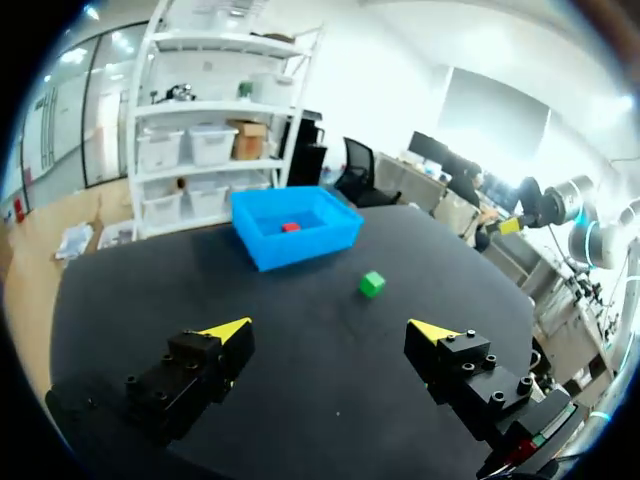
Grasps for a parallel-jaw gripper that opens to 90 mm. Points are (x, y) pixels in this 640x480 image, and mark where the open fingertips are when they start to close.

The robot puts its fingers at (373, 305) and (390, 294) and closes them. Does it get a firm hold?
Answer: No

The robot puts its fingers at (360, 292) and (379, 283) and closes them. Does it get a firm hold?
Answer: Yes

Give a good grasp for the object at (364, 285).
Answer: [[353, 277], [385, 300]]

